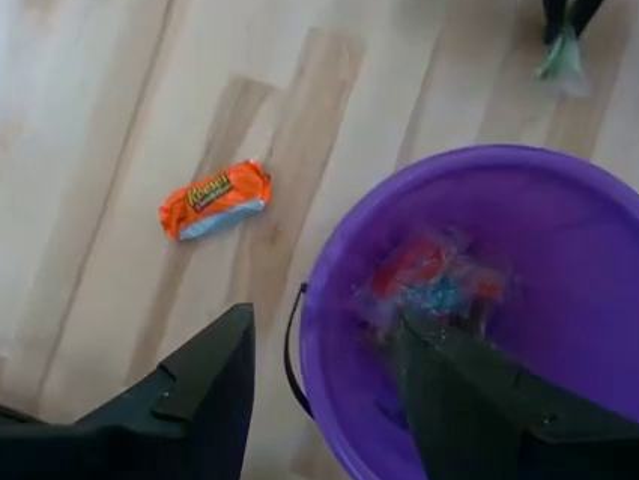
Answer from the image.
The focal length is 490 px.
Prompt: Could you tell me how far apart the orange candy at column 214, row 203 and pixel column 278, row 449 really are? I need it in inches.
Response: roughly 7.0 in

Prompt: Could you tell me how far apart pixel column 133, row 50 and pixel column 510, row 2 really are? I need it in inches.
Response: roughly 10.5 in

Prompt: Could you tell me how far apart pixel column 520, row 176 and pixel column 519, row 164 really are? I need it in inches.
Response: roughly 0.5 in

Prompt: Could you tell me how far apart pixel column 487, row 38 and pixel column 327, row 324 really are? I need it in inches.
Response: roughly 9.6 in

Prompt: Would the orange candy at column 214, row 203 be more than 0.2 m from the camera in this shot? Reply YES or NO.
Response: YES

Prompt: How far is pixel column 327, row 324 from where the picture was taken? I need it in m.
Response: roughly 0.216 m

